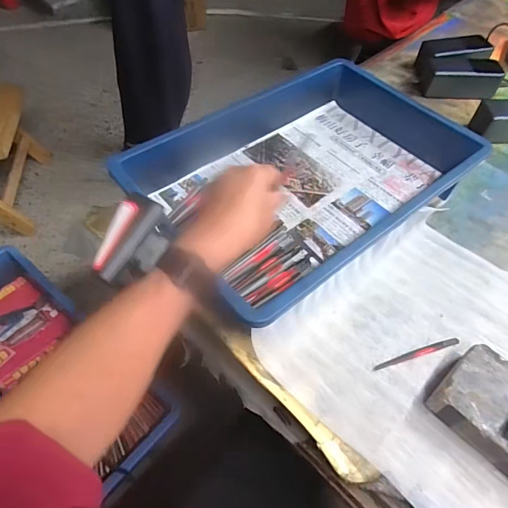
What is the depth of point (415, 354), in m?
0.440
